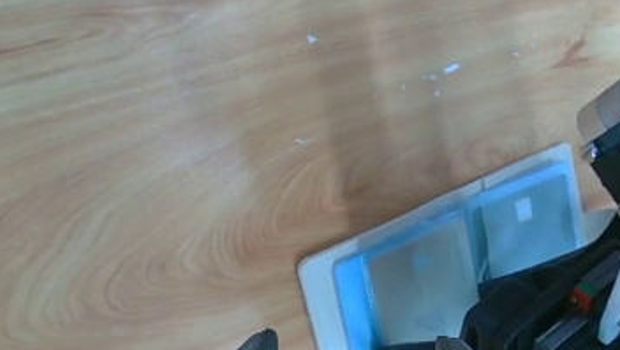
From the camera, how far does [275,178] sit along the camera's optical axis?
0.306m

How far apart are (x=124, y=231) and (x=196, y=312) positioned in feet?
0.141

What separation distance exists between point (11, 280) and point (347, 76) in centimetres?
14.9

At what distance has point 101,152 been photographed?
27.4 centimetres

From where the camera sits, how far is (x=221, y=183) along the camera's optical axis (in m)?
0.295

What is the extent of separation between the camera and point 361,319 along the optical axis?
0.326 metres

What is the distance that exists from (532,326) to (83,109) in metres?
0.166

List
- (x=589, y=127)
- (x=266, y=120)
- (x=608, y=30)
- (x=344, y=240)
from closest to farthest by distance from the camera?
(x=589, y=127), (x=266, y=120), (x=344, y=240), (x=608, y=30)

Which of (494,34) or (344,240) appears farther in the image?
(494,34)

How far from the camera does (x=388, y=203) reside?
33.3cm

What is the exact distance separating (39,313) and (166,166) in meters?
0.069

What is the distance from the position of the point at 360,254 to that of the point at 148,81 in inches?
4.37

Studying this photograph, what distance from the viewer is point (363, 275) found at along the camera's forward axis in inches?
12.71

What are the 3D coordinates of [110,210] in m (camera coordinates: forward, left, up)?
(0.277, 0.071, -0.013)

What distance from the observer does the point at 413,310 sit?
1.102 ft

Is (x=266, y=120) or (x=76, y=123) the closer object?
(x=76, y=123)

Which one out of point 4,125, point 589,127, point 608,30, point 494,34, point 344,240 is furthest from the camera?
point 608,30

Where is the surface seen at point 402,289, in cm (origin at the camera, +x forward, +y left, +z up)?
(33.2, -4.1, -5.1)

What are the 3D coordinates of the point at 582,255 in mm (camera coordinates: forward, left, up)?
(284, -105, -31)

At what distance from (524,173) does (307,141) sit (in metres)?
0.115

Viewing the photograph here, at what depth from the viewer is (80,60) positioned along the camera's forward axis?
10.55 inches

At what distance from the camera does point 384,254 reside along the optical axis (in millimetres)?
325

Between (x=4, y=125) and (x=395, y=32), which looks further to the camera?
(x=395, y=32)
